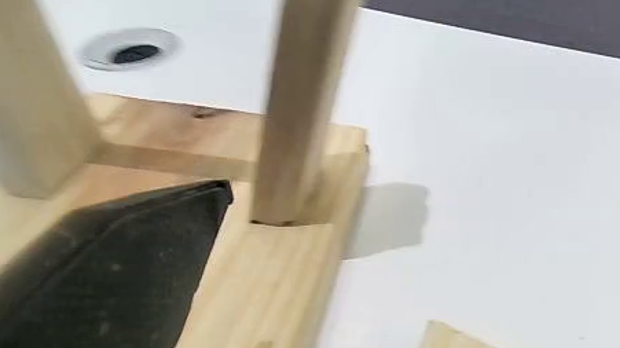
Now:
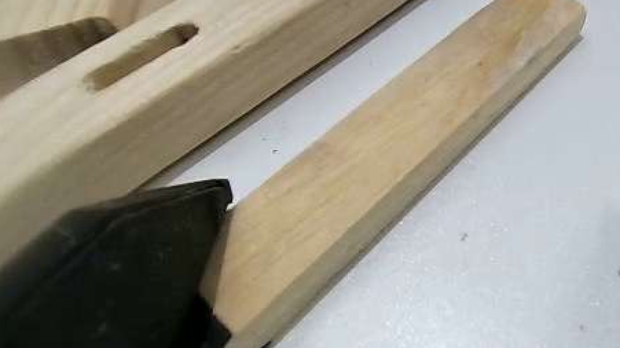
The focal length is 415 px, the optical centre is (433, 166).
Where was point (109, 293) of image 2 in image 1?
on the gripper
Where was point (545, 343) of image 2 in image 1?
out of view
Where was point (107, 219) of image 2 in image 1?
on the gripper
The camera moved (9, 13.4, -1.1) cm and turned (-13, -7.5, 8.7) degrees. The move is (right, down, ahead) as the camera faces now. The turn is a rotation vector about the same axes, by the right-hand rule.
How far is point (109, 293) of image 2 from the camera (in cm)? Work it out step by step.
Same point in image 1: it moves with the camera, so can't triangulate
Depth by eye ≈ 6.1 cm
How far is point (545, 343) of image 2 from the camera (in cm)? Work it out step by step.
Same point in image 1: out of view, so can't triangulate
Depth by eye ≈ 8.1 cm
